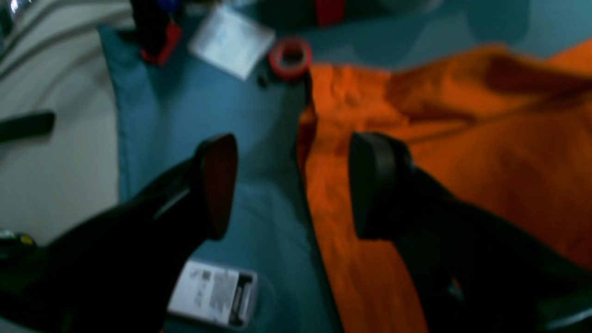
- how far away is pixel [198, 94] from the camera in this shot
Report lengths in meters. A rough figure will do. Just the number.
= 0.29
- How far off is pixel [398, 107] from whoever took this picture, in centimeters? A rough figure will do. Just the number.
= 25
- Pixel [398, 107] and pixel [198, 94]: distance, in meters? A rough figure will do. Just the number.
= 0.22
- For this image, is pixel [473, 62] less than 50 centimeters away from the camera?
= Yes.
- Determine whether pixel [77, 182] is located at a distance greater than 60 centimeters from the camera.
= No.
